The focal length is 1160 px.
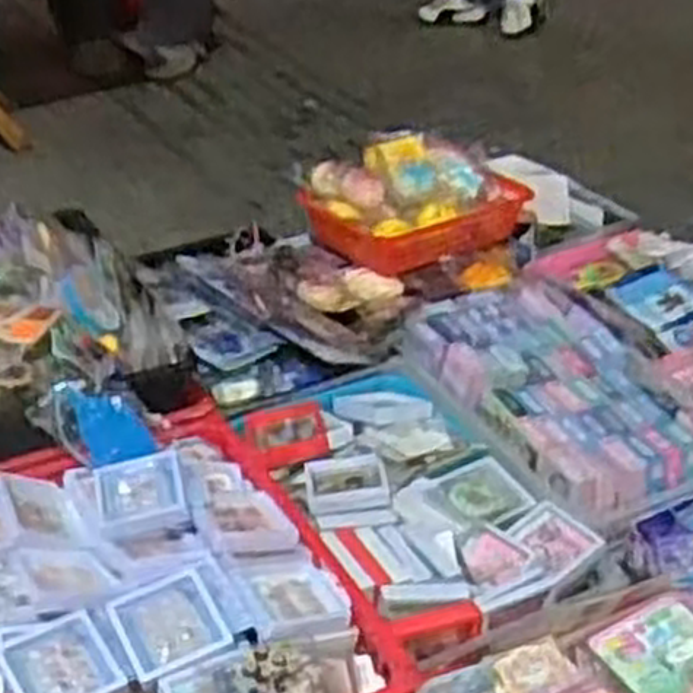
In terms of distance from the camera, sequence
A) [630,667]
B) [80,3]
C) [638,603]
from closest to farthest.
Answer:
[630,667] < [638,603] < [80,3]

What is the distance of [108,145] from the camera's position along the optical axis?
221.1 centimetres

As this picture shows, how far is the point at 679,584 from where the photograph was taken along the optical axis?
1.139 metres

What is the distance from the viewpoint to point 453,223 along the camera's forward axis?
1644 millimetres

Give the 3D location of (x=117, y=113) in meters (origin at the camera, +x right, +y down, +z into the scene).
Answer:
(-0.437, -0.443, 2.251)

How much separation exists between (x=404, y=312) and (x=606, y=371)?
0.879 ft

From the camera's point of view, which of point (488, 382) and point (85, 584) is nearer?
point (85, 584)

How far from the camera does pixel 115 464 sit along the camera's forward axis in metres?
1.189

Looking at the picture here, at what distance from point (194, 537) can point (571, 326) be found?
0.605m

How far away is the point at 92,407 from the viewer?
3.826ft

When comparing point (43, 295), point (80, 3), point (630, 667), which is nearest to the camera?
point (630, 667)

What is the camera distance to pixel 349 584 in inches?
42.32

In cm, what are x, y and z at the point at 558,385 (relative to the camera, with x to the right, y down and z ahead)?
(25.3, 4.8, 138.7)

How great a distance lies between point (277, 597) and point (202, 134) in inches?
55.00

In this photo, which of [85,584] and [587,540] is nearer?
[85,584]

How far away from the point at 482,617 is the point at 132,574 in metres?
0.334

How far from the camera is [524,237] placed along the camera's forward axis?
1749 mm

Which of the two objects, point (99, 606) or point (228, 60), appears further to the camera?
point (228, 60)

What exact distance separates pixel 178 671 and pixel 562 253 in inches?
37.96

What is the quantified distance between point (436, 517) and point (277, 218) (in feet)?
3.463

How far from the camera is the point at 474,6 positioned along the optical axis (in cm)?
278.9

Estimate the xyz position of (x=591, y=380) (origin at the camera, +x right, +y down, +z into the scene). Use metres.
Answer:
(0.293, 0.041, 1.385)

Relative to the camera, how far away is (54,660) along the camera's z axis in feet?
3.221
